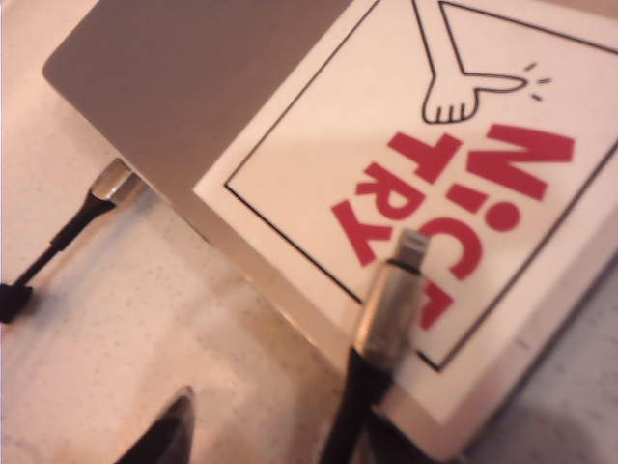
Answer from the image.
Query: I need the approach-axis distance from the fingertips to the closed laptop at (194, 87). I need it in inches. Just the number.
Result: 3.5
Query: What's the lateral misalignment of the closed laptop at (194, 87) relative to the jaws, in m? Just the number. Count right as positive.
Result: -0.033
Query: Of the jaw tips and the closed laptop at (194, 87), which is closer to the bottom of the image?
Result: the jaw tips
